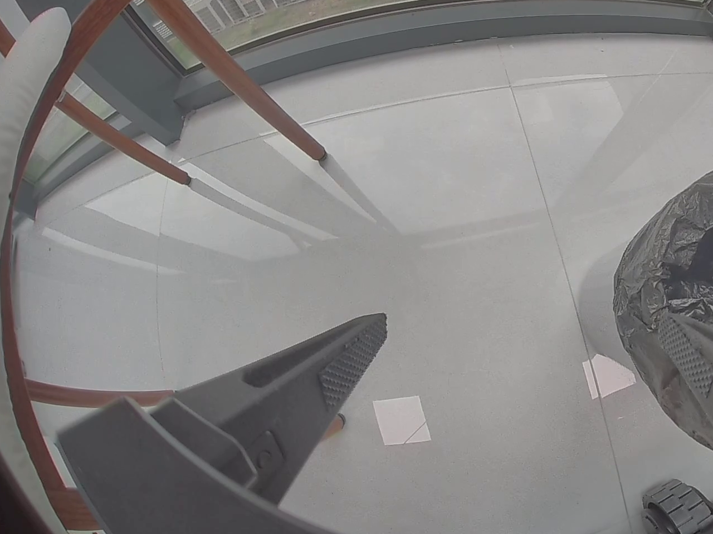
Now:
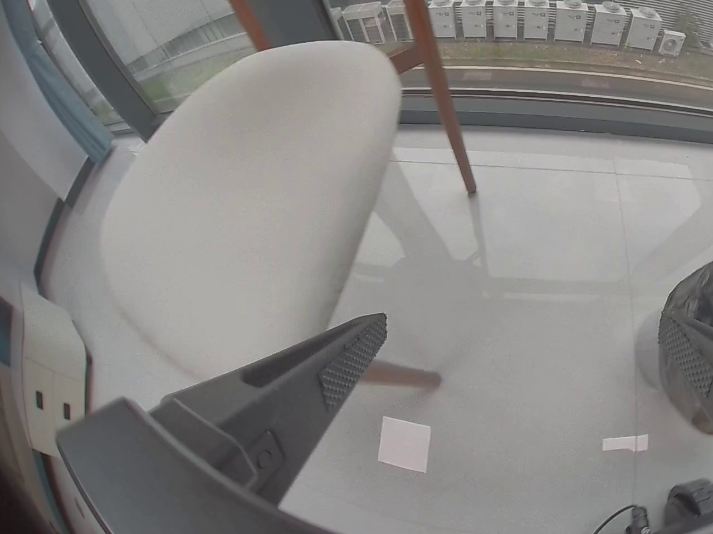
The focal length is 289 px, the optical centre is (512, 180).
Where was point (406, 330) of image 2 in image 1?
hidden
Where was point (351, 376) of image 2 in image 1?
on the gripper
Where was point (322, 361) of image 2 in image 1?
on the gripper
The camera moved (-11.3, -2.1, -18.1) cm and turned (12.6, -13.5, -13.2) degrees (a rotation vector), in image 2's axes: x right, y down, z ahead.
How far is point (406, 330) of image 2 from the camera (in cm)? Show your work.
In image 1: hidden, so can't triangulate
Estimated depth: about 50.7 cm
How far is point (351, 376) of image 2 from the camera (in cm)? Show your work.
In image 1: it moves with the camera, so can't triangulate
Estimated depth: about 7.1 cm
